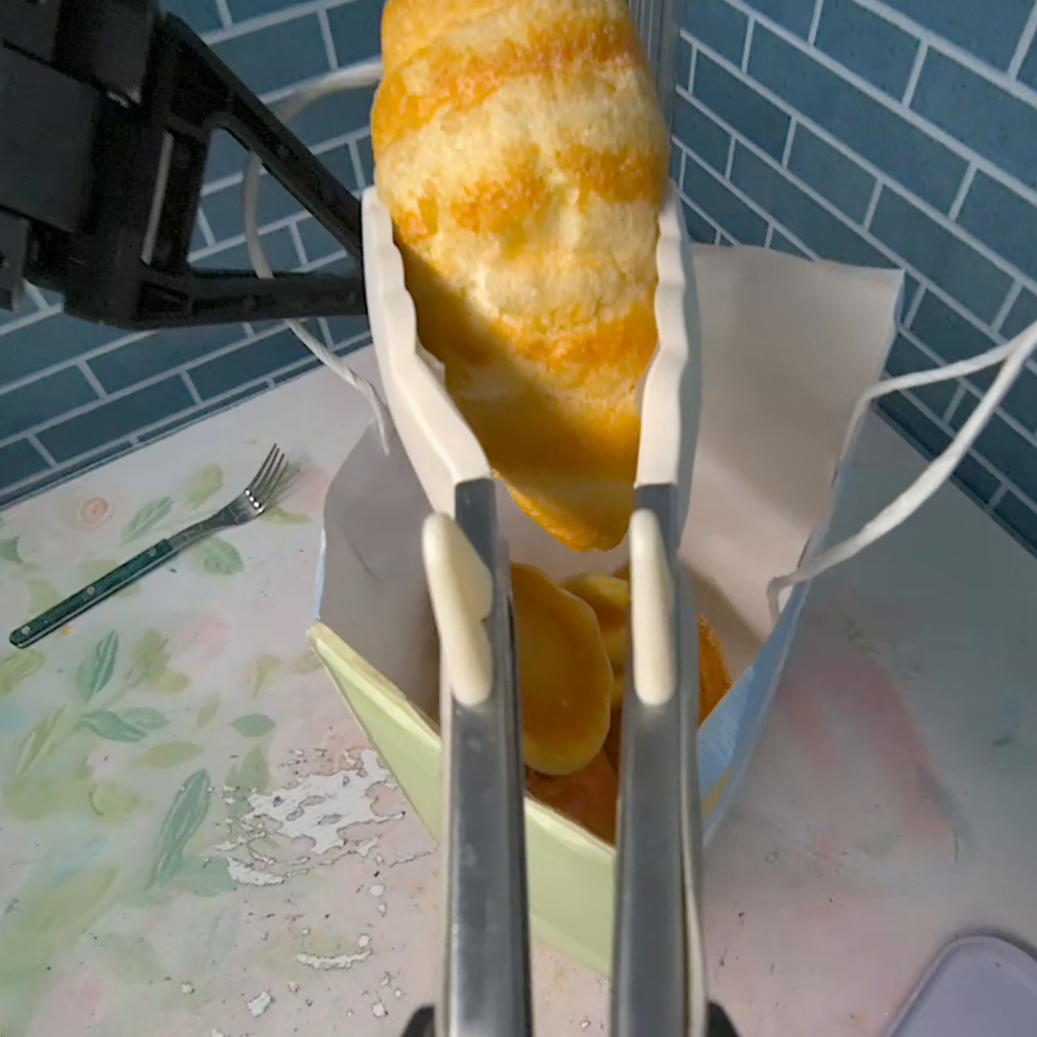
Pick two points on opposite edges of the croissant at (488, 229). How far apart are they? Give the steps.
Real size ≈ 5.3 cm
Edges: (395, 229), (656, 229)
Size in pixels = 656 - 395 = 261 px
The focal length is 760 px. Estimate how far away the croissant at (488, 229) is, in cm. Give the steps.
Depth = focal length · real size / size in pixels = 760 · 5.3 / 261 = 15.4 cm
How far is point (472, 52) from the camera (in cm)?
14.8
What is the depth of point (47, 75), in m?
0.145
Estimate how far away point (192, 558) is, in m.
0.553
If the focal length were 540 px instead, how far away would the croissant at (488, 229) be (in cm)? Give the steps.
Depth = focal length · real size / size in pixels = 540 · 5.3 / 261 = 11.0 cm
